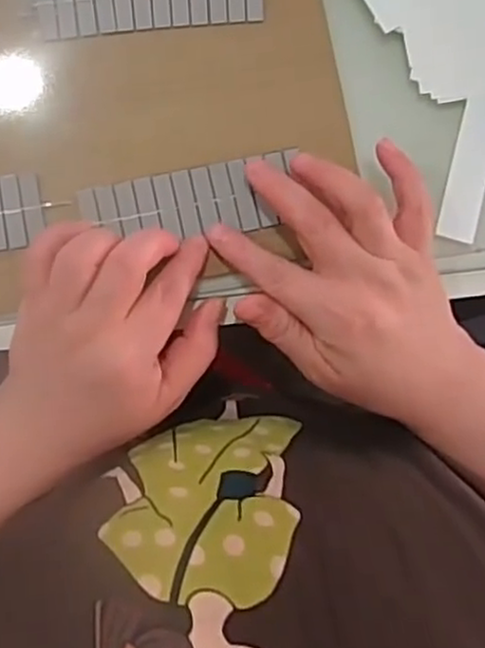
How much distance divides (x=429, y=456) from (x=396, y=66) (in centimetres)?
21.0

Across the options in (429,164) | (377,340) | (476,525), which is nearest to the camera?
(476,525)

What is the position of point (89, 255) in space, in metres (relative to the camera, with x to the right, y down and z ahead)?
(-0.072, -0.032, 0.318)

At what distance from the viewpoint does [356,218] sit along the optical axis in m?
0.35

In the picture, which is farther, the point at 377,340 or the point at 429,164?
the point at 429,164

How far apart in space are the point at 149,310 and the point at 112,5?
0.17 m

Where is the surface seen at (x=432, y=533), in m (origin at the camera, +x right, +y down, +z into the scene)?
(0.075, 0.082, 0.315)

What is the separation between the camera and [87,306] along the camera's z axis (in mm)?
322

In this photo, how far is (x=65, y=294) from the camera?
1.047ft

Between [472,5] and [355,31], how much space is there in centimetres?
7.1

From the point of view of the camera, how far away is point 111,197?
1.182 ft

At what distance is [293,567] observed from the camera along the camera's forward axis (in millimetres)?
296

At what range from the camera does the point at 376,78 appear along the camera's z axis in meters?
0.39

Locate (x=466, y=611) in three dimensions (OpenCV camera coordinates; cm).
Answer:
(7.8, 9.9, 28.5)

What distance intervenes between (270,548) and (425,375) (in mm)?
120

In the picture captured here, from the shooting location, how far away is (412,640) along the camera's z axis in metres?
0.27

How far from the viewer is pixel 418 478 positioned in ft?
1.16

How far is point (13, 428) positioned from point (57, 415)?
2.5 cm

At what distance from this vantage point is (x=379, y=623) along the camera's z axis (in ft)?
0.91

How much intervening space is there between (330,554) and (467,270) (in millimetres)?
191

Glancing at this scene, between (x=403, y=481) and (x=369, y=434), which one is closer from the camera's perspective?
(x=403, y=481)

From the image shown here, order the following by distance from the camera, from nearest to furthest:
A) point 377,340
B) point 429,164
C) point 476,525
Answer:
point 476,525 < point 377,340 < point 429,164
